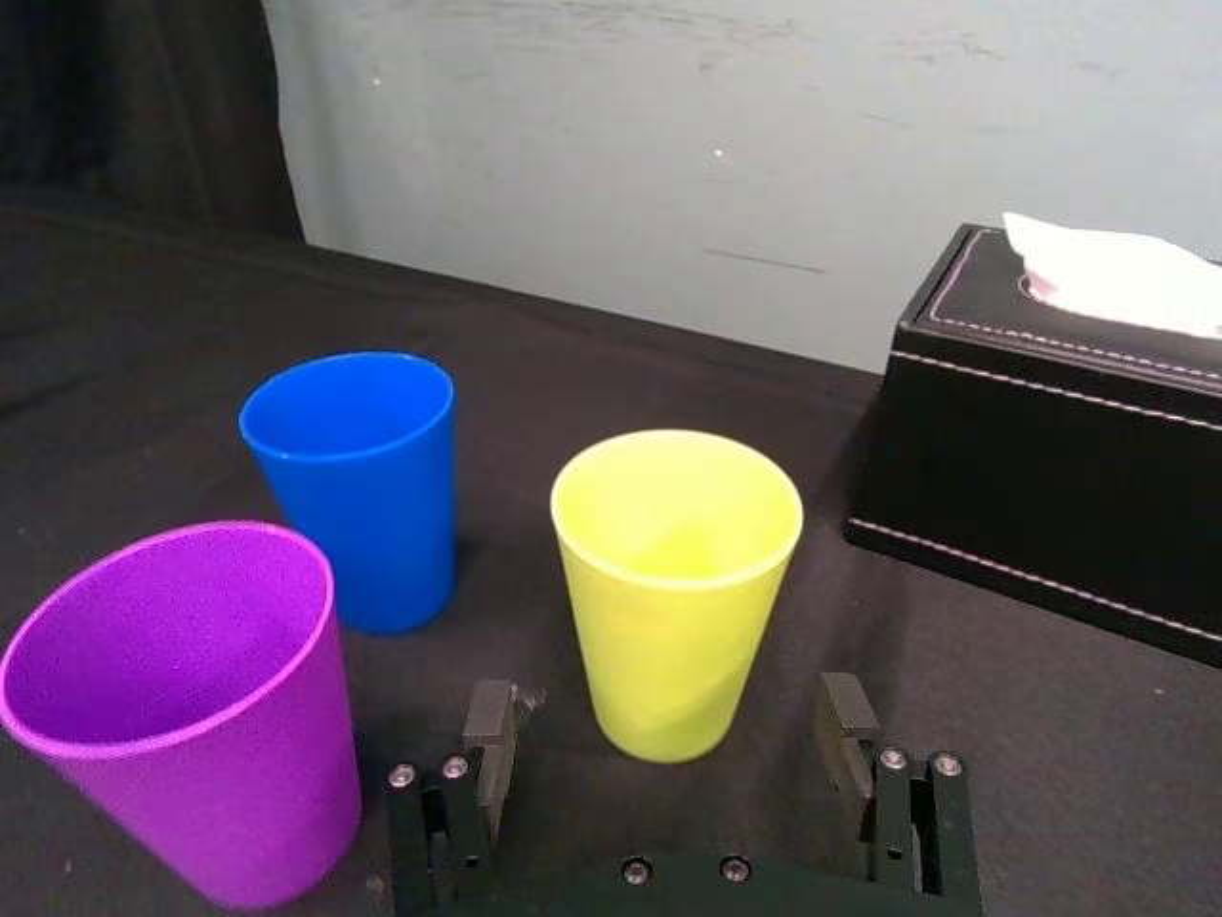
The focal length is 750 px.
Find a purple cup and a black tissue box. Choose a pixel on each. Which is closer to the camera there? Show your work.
Purple cup: at (172, 679), depth: about 19.0 cm
Black tissue box: at (1041, 469), depth: about 24.7 cm
Compare the depths: 19.0 < 24.7
Closer: purple cup
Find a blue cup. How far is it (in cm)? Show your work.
Pixel: (350, 430)
Opposite edges: (345, 354), (349, 625)
Span in pixels = sqrt((349 - 345)^2 + (625 - 354)^2) = 271 px
Physical span: about 9.2 cm
Distance = focal length * physical span / span in pixels = 750 * 9.2 / 271 = 25.5 cm
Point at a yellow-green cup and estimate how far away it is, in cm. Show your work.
Pixel: (676, 520)
Opposite edges: (660, 431), (724, 733)
Span in pixels = sqrt((724 - 660)^2 + (733 - 431)^2) = 309 px
Physical span: about 9.0 cm
Distance = focal length * physical span / span in pixels = 750 * 9.0 / 309 = 21.8 cm
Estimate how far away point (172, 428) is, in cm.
36.6
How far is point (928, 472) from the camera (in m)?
0.268
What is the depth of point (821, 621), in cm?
26.7
